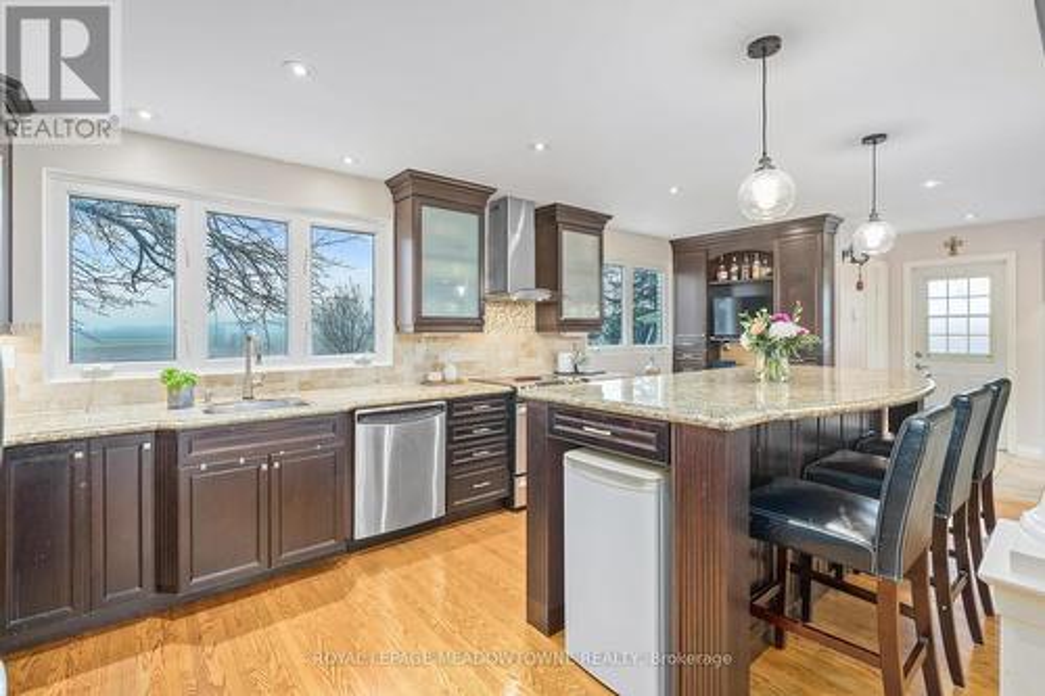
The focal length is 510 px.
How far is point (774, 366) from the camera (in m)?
2.71
